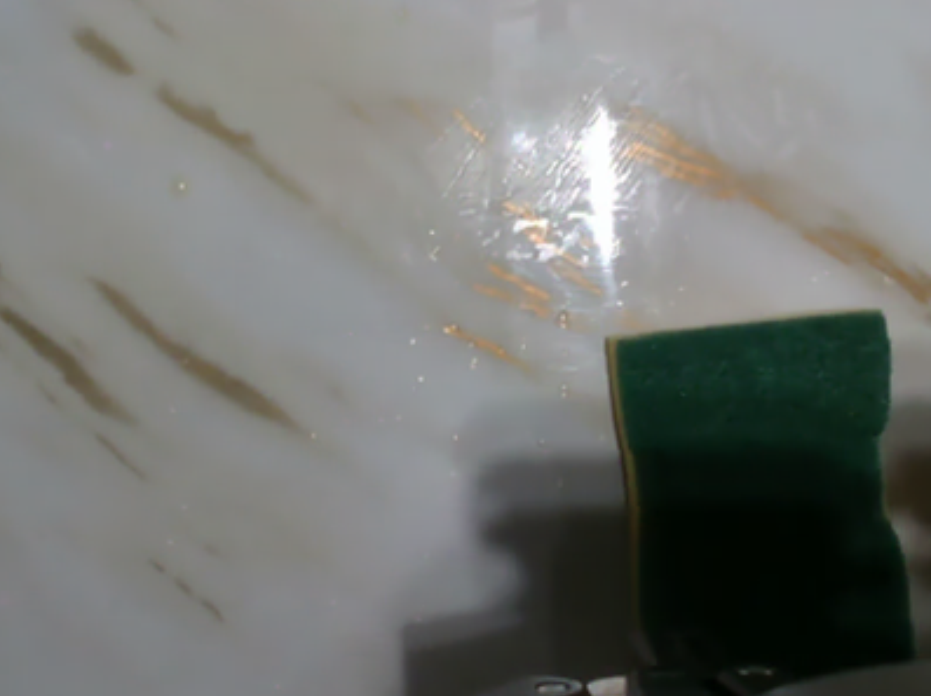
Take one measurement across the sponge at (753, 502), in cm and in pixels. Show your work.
Real size ≈ 6.3 cm
Endpoints: (631, 515), (883, 489)
Size in the image = √((883 − 631)² + (515 − 489)²) = 253 px
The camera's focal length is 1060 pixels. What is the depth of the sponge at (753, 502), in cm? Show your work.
Distance from the camera = focal length × real size / size in the image = 1060 × 6.3 / 253 = 26.4 cm
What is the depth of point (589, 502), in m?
0.313
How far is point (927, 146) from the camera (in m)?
0.301
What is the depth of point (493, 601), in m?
0.317
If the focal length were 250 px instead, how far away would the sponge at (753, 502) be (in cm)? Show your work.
Distance from the camera = focal length × real size / size in the image = 250 × 6.3 / 253 = 6.2 cm
